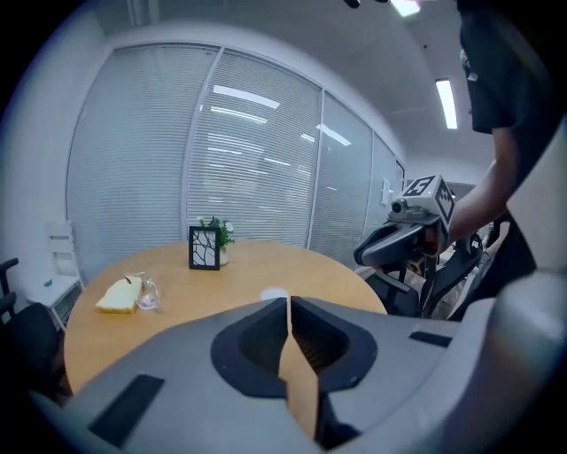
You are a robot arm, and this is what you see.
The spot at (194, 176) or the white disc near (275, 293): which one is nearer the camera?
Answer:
white disc near (275, 293)
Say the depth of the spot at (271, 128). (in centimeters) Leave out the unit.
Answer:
98.2
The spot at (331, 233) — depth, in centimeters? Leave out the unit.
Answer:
155.7
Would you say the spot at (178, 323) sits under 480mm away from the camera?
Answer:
yes
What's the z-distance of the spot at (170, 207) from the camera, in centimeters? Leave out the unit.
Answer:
76.8
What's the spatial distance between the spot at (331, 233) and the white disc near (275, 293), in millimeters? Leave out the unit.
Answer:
1333
